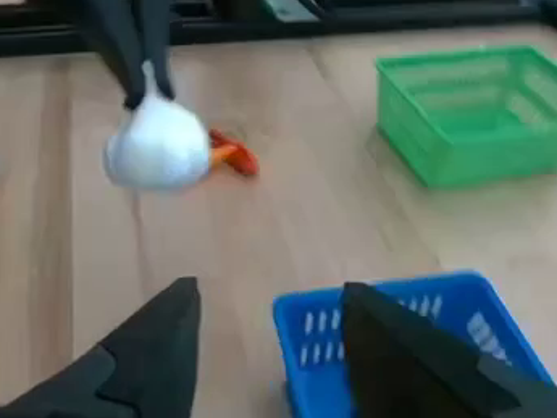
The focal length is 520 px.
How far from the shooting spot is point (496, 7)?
0.617m

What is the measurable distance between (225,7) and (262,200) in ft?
0.806

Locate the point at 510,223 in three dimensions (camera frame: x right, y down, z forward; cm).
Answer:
(16.5, 1.0, 39.6)

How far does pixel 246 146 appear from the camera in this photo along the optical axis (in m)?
0.421

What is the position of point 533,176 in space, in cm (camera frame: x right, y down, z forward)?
(20.0, -2.5, 43.7)

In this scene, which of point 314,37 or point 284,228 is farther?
point 314,37

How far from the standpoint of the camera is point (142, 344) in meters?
0.072

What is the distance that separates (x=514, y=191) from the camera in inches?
16.58

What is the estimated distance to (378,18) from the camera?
57.1 cm

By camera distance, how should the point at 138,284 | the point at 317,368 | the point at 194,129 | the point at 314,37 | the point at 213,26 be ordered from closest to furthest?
1. the point at 194,129
2. the point at 317,368
3. the point at 138,284
4. the point at 213,26
5. the point at 314,37

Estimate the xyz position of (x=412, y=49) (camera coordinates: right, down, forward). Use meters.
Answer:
(0.138, -0.166, 0.565)

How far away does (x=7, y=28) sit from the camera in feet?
1.594

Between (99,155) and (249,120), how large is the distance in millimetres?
129

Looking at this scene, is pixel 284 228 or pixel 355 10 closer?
pixel 284 228

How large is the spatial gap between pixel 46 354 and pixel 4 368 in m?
0.022

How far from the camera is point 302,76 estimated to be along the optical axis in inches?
19.83

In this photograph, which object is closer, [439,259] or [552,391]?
[552,391]

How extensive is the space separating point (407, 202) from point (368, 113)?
10.9 cm

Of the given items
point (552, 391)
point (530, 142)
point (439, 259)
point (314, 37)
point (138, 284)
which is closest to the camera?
point (552, 391)

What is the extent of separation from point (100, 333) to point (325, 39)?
1.300 ft

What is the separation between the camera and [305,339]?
0.273 m

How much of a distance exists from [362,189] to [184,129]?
0.251 meters

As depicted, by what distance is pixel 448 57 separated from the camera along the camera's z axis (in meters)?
0.454
